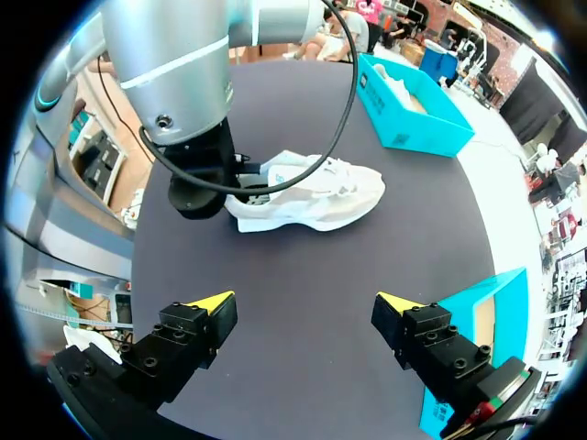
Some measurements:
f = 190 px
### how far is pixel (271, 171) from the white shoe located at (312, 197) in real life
7.7 centimetres

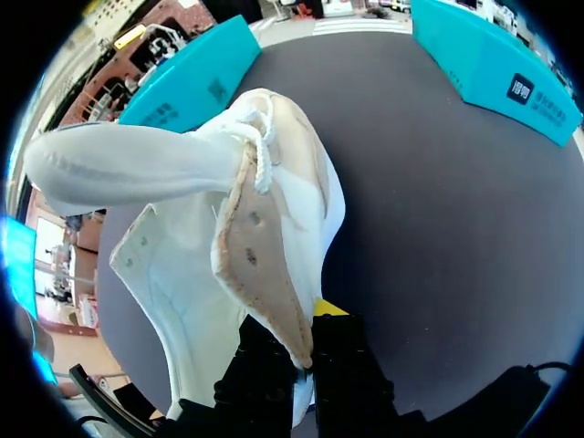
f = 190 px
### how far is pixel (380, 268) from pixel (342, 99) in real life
22.2 centimetres

